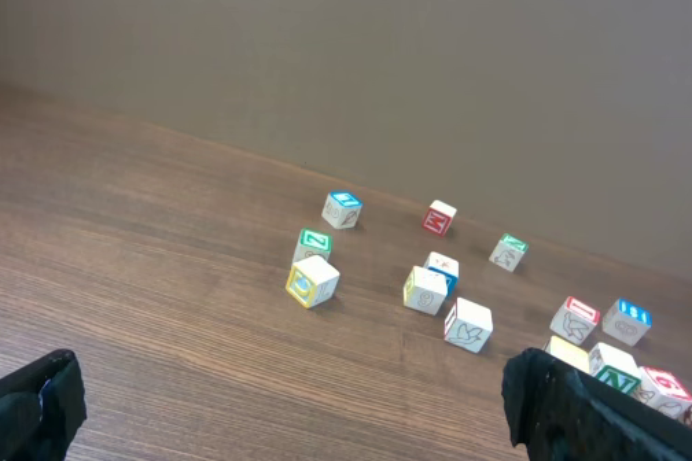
With 10 cm more along my pointing direction, would I still be short of the airplane cube seen at (470, 318)?
Answer:
yep
What side-to-side motion aligns the claw with the airplane cube seen at (470, 318)?
Answer:
right 14.1 cm
